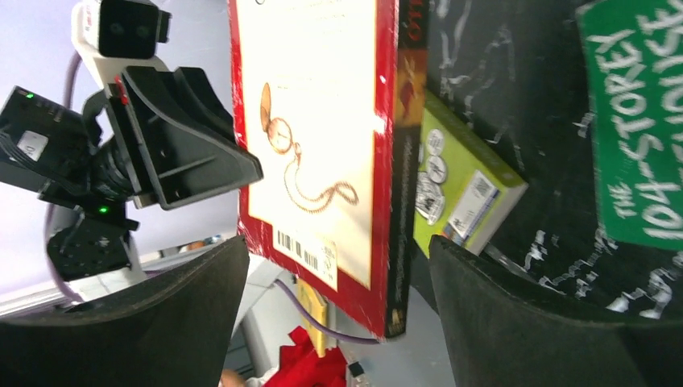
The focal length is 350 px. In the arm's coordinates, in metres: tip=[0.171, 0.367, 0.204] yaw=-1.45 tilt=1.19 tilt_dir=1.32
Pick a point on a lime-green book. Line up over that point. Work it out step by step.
Lime-green book: at (470, 187)
Spot straight below the gripper: (358, 229)
Gap right in the image ≈ -0.078 m, after correcting for the viewing angle (in raw pixels, the point is right of the landing spot)
Gap up in the image ≈ -0.051 m, after correcting for the viewing angle (in raw pixels, the point is above the landing spot)
Image right, in the arm's axes = (cos(yaw), sin(yaw)) = (cos(-1.45), sin(-1.45)) = (0.121, -0.993)
Image up, in the arm's axes = (-sin(yaw), cos(yaw)) = (0.993, 0.121)
Move = gap right × image right + gap up × image up = -0.078 × (0.121, -0.993) + (-0.051) × (0.993, 0.121) = (-0.060, 0.071) m
New position = tip + move = (0.171, 0.367) + (-0.060, 0.071) = (0.111, 0.438) m
Distance to move = √((-0.060)² + 0.071²) = 0.093 m
Lined up before the move (within 0.02 m)? 0.093 ≥ 0.02, so no
